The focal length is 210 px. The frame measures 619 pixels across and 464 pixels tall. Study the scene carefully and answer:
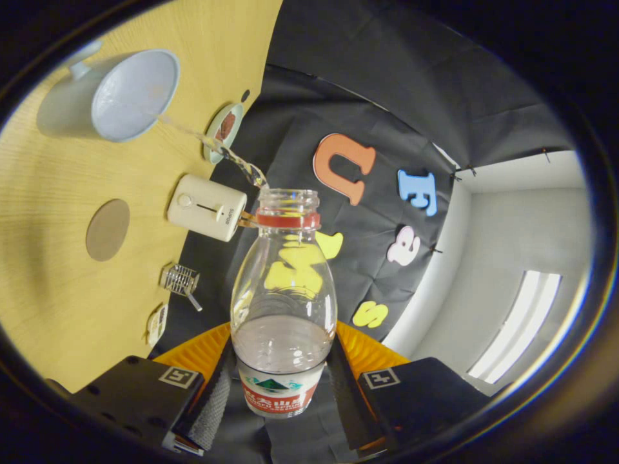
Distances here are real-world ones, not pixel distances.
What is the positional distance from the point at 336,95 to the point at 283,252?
1.07 metres

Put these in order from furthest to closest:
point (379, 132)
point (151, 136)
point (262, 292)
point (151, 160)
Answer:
point (379, 132) → point (151, 160) → point (151, 136) → point (262, 292)

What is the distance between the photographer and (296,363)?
0.291 ft

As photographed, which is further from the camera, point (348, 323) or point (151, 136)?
point (348, 323)

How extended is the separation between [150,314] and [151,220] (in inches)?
14.26

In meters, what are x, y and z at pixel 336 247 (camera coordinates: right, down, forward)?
(0.127, 0.082, 0.964)

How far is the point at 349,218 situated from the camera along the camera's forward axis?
3.143ft

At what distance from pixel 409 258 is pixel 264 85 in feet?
4.31

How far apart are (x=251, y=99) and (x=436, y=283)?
1.88 meters

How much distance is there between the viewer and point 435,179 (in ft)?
3.87

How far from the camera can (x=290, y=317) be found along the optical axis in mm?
91

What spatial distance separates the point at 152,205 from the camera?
0.929 feet

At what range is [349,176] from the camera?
0.92 meters

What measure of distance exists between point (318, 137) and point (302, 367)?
908 mm

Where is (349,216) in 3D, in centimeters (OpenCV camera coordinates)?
(18.2, -8.3, 95.4)

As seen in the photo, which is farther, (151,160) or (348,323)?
(348,323)

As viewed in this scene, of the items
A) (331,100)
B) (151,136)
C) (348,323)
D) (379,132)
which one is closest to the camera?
(151,136)

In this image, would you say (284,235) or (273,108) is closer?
(284,235)

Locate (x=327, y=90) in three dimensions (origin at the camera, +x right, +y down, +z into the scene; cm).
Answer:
(11.7, -77.6, 79.2)

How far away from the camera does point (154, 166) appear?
0.24 m

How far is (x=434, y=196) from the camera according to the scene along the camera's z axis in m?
1.20

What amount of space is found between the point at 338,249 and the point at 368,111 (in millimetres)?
823

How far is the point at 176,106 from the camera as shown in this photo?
0.668 feet
